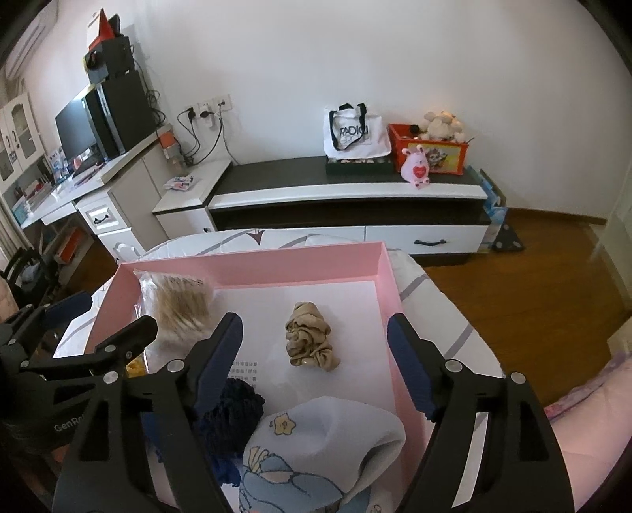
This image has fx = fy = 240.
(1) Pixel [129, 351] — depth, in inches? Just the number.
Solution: 3.4
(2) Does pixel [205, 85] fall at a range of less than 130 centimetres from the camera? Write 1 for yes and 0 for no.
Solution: 1
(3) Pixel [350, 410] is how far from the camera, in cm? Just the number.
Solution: 9.4
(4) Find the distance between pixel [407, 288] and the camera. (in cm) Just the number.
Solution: 20.7
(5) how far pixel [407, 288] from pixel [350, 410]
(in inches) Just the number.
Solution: 5.4
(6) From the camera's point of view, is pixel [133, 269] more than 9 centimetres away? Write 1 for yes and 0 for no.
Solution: 1
